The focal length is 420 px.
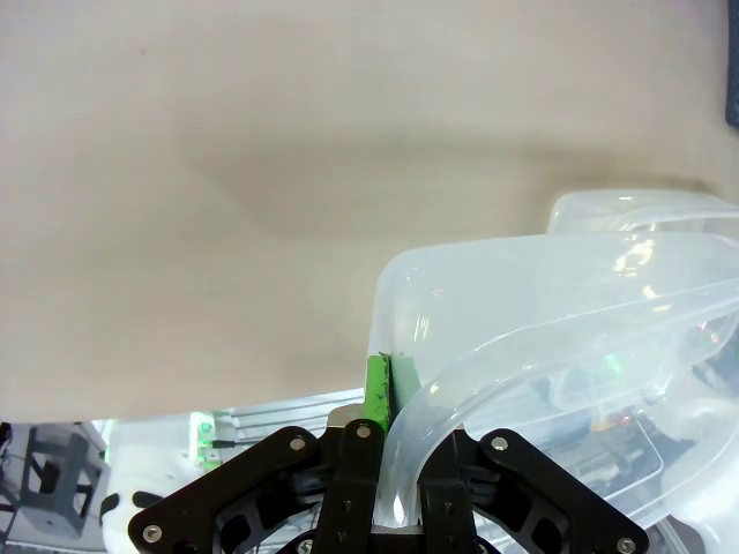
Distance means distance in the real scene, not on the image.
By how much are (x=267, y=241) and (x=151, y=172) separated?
0.345 feet

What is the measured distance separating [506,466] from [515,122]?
290 millimetres

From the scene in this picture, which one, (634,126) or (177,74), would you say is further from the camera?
(634,126)

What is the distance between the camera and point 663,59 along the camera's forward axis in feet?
0.975

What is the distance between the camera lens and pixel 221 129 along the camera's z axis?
0.267 metres

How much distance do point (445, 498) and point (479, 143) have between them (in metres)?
0.288

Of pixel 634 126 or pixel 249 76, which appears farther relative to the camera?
pixel 634 126

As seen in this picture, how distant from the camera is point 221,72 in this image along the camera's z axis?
246mm

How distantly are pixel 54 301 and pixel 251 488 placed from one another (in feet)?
1.086

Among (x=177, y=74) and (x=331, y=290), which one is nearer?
(x=177, y=74)

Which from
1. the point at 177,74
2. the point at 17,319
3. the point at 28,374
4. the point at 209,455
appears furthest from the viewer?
the point at 209,455

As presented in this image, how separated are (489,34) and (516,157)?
0.350ft

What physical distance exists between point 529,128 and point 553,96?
0.037 m

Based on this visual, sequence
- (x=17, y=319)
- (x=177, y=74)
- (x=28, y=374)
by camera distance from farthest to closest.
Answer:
(x=28, y=374)
(x=17, y=319)
(x=177, y=74)

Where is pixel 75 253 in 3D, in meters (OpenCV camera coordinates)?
(-0.241, -0.024, 0.284)

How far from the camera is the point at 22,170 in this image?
0.776ft

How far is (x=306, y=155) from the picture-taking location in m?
0.292

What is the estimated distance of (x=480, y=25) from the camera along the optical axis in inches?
10.34

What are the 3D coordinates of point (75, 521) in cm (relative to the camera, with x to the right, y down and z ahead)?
(-132.7, 107.5, 133.0)

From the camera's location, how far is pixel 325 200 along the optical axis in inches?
12.31

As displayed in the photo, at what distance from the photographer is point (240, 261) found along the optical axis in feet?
1.063

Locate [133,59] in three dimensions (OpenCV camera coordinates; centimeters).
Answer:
(-16.1, -15.2, 22.4)

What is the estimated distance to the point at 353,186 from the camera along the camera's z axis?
31.2cm
